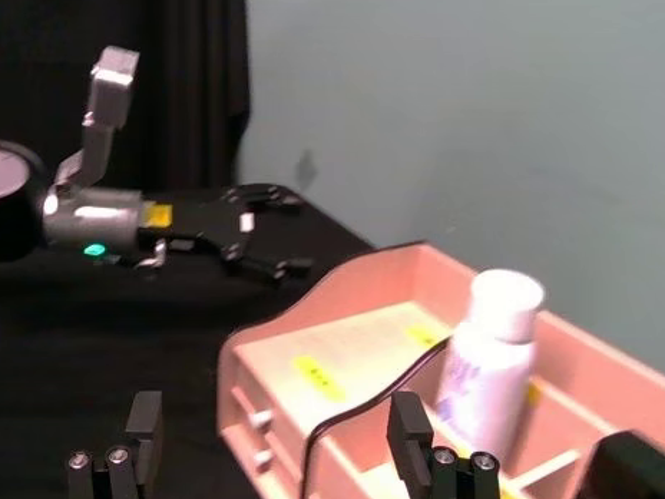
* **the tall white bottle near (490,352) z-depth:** 29 centimeters
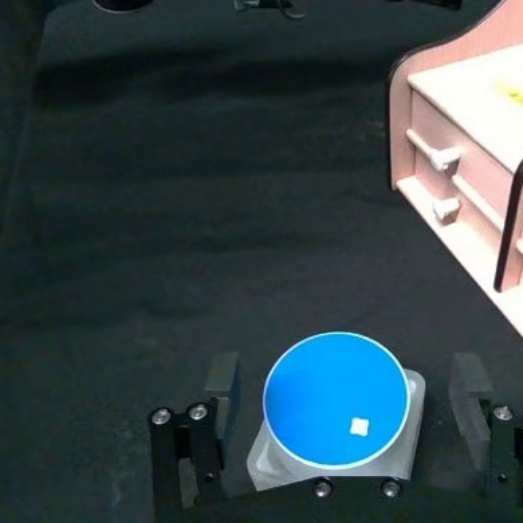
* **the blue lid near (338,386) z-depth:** 20 centimeters
